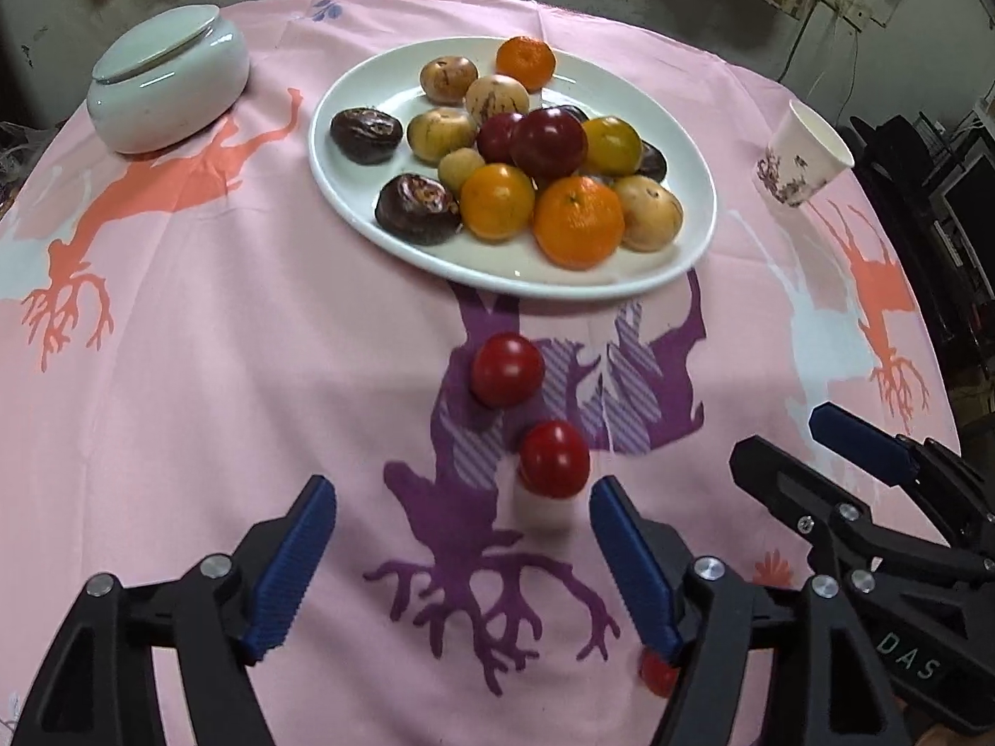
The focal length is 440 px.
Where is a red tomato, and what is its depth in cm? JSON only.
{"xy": [553, 452], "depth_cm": 16.4}
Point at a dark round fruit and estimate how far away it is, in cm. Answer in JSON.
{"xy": [549, 139], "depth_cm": 18.6}
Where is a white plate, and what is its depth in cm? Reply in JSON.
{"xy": [514, 267], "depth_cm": 21.5}
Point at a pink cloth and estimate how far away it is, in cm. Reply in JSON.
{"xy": [172, 337], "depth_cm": 18.5}
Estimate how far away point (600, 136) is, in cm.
20.7
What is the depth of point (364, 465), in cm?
17.6
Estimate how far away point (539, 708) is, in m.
0.142
